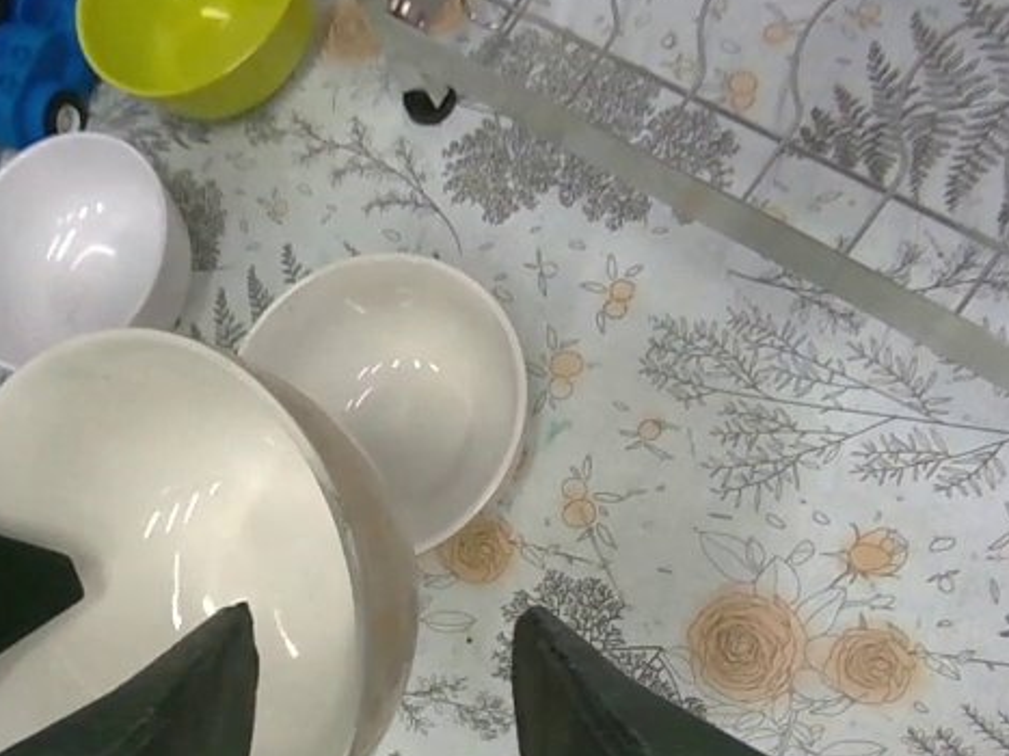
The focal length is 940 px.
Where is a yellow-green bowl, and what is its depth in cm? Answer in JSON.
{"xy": [197, 48], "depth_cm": 45.3}
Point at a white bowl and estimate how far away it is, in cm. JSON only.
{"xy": [76, 249], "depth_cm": 44.6}
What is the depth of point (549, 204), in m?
0.389
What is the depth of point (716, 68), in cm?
37.5
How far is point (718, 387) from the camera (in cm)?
35.5
